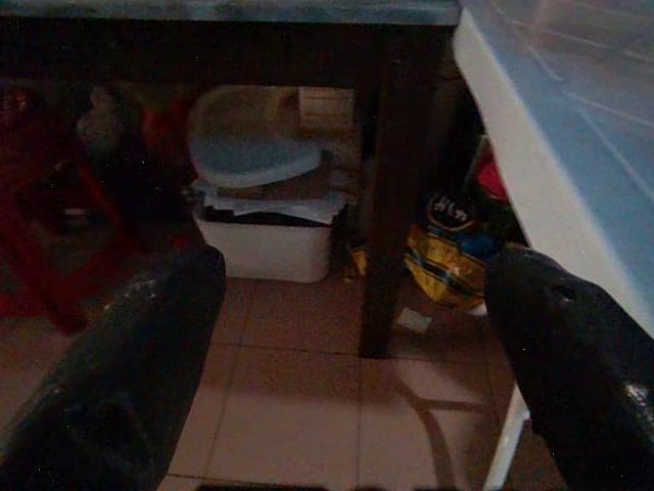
Could you estimate how far the spot at <94, 170> is from the camera?
[1] 91.8 cm
[2] 59.1 cm
=> 1
State how much farther from the camera the spot at <224, 38> is than the spot at <620, 195>.
[1] 35.8 cm
[2] 24.2 cm
[3] 11.0 cm
[4] 16.3 cm
=> 2
Tell me the distance between the camera and the spot at <124, 327>.
[1] 11.6 cm
[2] 3.8 cm
[3] 6.6 cm
[4] 20.3 cm
=> 3
Depth of the spot at <181, 341> from the viewer?
[1] 7.5 cm
[2] 15.7 cm
[3] 3.5 cm
=> 1
How far apart, point to point, are the spot at <181, 341> and the spot at <94, 170>?
[1] 99.6 cm
[2] 205.7 cm
=> 1
How far does the camera sit from the spot at <413, 91>?
[1] 71.7 cm
[2] 114.1 cm
[3] 45.0 cm
[4] 28.3 cm
=> 3
